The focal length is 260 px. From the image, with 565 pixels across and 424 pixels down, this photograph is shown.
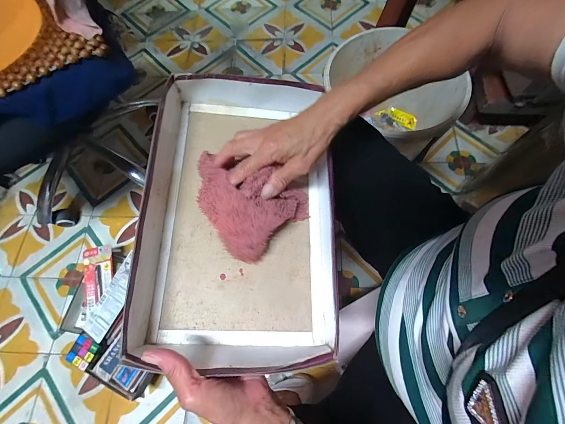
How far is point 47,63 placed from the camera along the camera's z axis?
1.644ft

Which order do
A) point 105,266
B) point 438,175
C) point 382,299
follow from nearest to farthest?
point 382,299
point 105,266
point 438,175

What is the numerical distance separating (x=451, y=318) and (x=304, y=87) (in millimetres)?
331

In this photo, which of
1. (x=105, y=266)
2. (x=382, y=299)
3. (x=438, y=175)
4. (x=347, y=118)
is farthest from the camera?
(x=438, y=175)

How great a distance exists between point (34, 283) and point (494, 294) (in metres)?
1.120

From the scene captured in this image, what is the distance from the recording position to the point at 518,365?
0.173 m

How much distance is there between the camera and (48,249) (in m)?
0.850

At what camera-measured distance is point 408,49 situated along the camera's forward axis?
27.7 cm

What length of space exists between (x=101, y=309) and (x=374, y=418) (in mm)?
656

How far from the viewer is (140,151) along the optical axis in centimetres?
98.7

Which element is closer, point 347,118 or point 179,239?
point 347,118

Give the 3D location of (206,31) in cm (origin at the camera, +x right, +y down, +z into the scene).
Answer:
(-33.9, -79.9, 117.2)

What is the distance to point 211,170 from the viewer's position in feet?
1.102

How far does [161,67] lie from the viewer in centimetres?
111.3

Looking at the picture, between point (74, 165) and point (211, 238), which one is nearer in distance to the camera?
point (211, 238)

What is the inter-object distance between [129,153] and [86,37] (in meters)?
0.505

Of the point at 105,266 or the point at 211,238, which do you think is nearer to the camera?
the point at 211,238

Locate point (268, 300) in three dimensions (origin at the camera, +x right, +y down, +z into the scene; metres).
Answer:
(-0.016, 0.107, 0.318)

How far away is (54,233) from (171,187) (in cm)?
79.5

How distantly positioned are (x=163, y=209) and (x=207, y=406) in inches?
8.63

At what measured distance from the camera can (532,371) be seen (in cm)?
16.6

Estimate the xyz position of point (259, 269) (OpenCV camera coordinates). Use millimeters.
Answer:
(-29, 72, 329)

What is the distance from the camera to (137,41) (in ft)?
3.943
